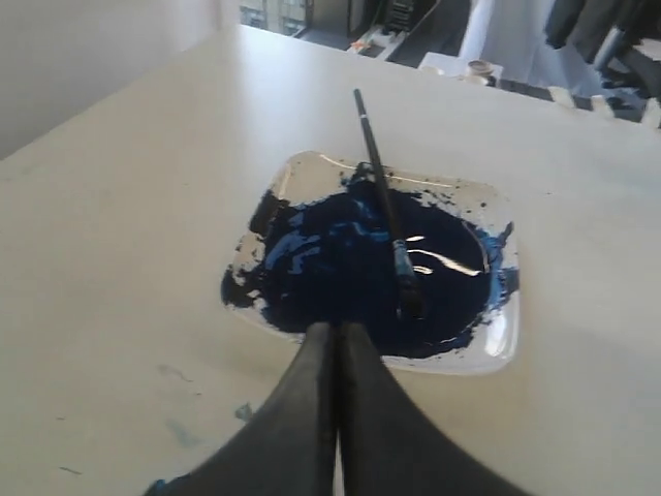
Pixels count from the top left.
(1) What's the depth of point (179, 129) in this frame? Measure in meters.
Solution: 0.599 m
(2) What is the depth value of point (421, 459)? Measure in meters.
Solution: 0.067 m
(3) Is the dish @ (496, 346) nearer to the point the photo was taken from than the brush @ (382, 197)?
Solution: yes
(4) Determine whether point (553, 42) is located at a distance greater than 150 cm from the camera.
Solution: yes
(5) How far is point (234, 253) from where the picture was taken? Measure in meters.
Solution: 0.422 m
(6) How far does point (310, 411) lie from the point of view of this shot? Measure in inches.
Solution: 3.1 in
